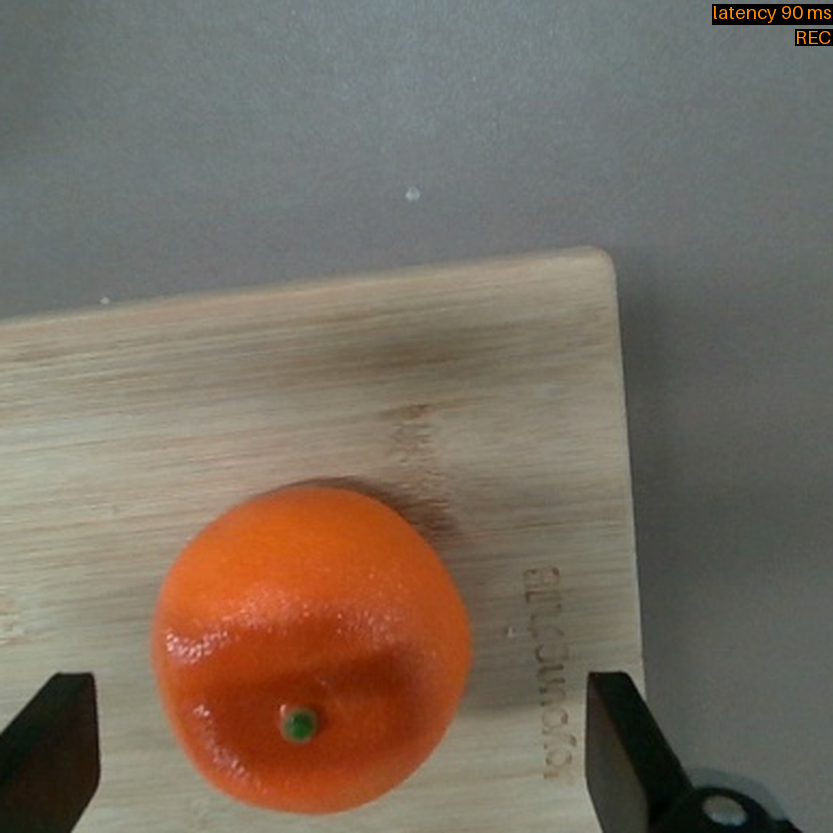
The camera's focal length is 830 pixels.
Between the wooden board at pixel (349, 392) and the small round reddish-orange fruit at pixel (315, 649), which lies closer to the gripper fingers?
the small round reddish-orange fruit

